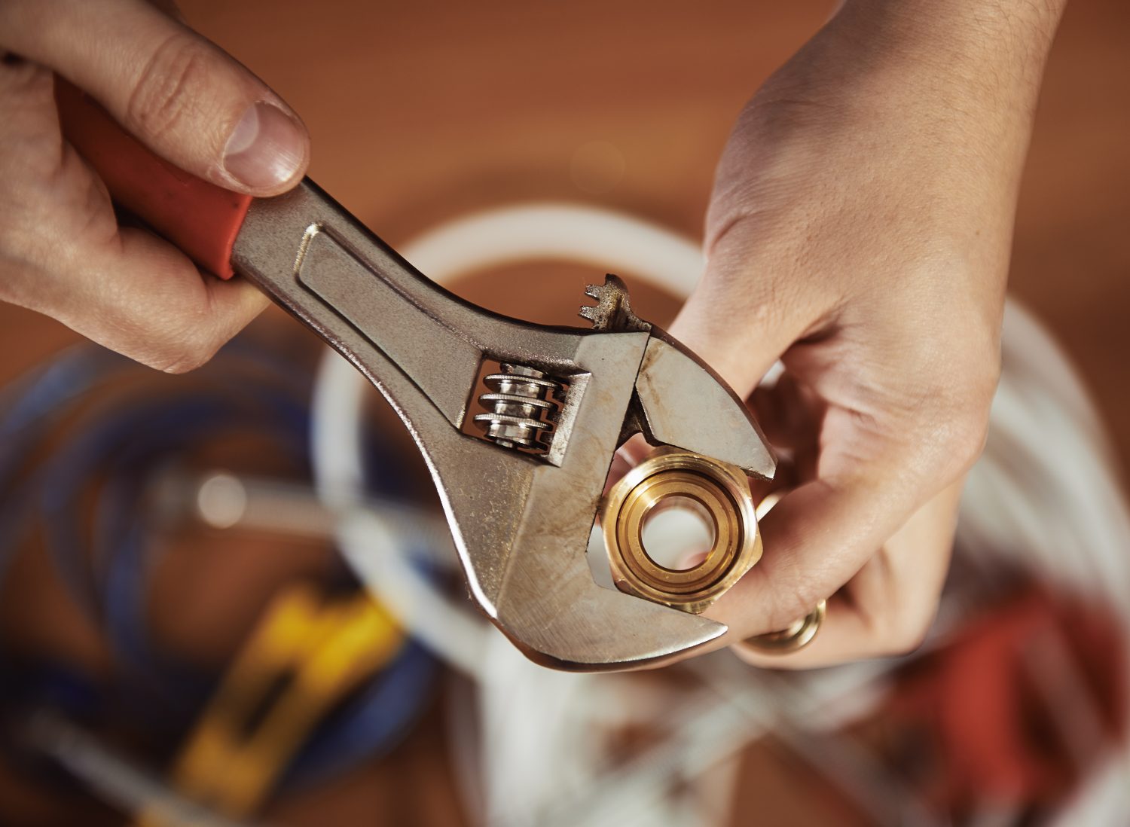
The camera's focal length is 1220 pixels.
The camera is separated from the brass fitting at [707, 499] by 22cm.
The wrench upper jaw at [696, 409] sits 22cm from the camera.
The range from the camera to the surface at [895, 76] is 24cm.
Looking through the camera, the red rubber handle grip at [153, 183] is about 24cm away.
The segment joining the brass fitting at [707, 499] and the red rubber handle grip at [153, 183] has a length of 12cm.
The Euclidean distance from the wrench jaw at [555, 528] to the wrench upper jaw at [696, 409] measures 3cm.
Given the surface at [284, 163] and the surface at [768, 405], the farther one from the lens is the surface at [768, 405].
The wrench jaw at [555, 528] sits 22cm from the camera.
